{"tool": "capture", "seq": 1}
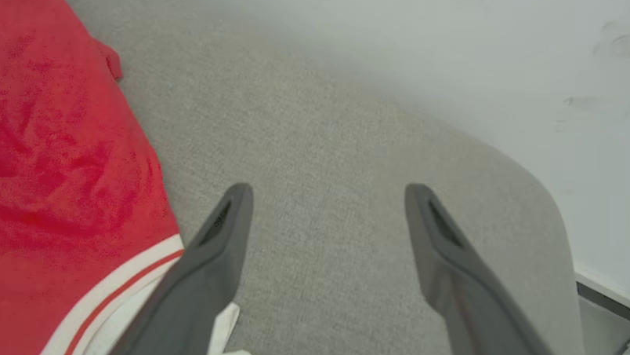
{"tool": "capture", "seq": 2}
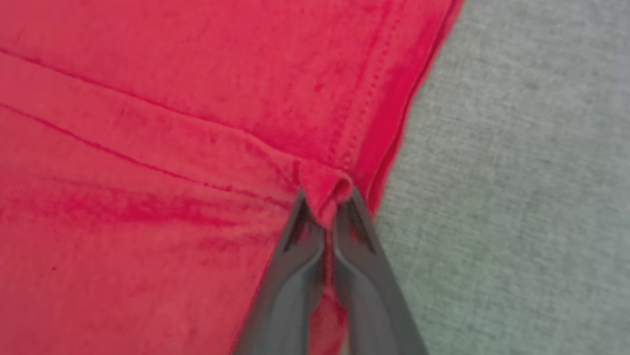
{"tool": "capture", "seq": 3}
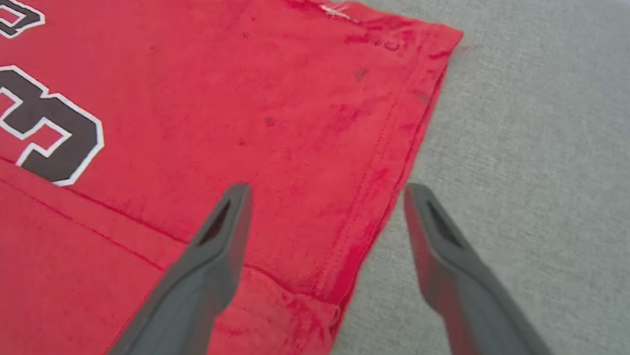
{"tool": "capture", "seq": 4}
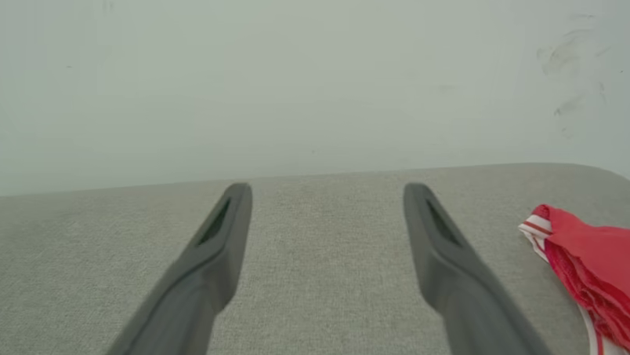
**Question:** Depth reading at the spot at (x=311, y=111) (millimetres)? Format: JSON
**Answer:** {"result_mm": 676}

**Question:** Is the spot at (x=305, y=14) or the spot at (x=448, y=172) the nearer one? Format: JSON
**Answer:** {"result": "spot at (x=448, y=172)"}

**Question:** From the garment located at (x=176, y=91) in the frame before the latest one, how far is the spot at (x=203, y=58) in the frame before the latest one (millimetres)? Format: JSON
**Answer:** {"result_mm": 27}

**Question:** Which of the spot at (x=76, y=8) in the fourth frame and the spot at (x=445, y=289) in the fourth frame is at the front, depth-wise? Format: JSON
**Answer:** {"result": "spot at (x=445, y=289) in the fourth frame"}

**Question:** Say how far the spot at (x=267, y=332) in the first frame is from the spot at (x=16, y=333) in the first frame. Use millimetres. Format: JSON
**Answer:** {"result_mm": 128}

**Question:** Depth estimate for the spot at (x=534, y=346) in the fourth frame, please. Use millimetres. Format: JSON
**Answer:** {"result_mm": 63}

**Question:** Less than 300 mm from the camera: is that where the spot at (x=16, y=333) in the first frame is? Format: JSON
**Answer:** {"result": true}

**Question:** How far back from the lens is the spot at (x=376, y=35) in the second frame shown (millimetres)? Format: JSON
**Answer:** {"result_mm": 107}

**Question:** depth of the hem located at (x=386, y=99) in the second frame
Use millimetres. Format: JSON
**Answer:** {"result_mm": 103}

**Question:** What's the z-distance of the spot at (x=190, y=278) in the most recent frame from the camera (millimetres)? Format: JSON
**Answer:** {"result_mm": 78}

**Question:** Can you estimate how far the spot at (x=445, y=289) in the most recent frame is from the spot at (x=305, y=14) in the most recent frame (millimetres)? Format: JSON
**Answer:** {"result_mm": 601}

